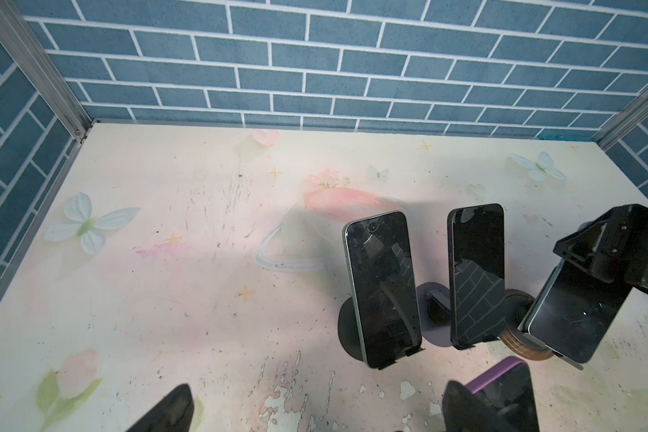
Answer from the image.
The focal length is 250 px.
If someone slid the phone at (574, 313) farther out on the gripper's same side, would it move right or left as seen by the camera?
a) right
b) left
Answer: a
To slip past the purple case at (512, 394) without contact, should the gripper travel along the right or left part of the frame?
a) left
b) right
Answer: a
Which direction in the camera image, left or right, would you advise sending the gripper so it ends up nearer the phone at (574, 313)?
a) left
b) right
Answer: b
